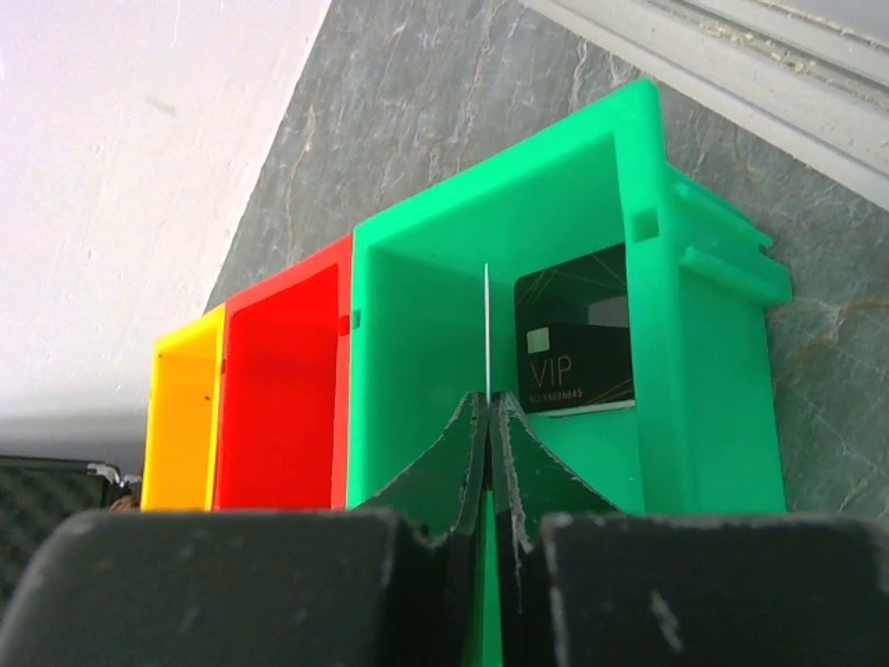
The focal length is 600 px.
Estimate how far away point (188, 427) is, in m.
0.38
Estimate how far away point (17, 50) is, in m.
0.37
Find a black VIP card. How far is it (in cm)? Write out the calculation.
Pixel: (570, 298)
Edges: (568, 262), (578, 410)
Apparent size = √((578 − 568)² + (410 − 262)²) = 148 px
Actual size ≈ 5.4 cm
Distance from the camera = focal length × actual size / apparent size = 600 × 5.4 / 148 = 21.9 cm
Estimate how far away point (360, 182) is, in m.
0.37
